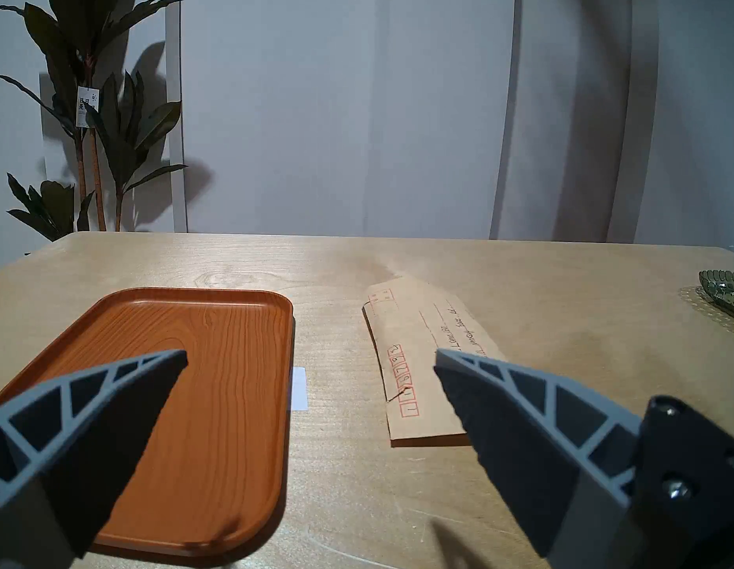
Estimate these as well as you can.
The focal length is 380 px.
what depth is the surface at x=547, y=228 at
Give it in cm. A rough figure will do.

189 cm

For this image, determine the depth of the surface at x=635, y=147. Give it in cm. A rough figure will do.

172 cm

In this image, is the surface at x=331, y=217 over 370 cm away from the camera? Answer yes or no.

no

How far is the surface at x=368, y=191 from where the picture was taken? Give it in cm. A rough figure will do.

159 cm

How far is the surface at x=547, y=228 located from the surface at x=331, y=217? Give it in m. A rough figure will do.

1.07 m

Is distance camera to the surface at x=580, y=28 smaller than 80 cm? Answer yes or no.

no

